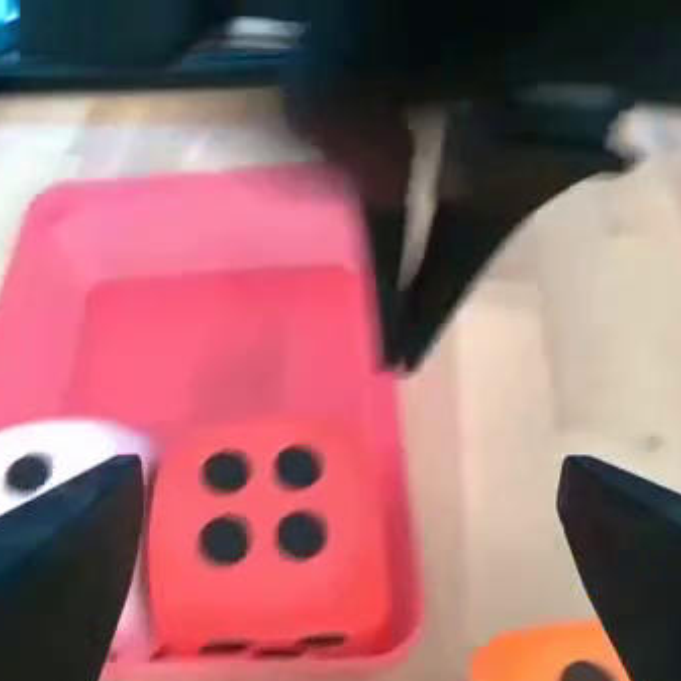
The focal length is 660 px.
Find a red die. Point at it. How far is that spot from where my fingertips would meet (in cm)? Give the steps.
Where the fingertips would meet: at (345, 485), depth ≈ 11.0 cm
Red die: at (267, 528), depth ≈ 21.7 cm
Forward = object depth − fingertip depth = 21.7 − 11.0 = 10.7 cm
Right of the fingertips ≈ -1.6 cm
Down from the fingertips ≈ 3.3 cm
Straight-line distance = √(forward² + right² + down²) = √(10.7² + (-1.6)² + 3.3²) = 11.3 cm
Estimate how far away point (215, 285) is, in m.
0.390
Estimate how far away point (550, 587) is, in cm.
27.2
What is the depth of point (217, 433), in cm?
23.9
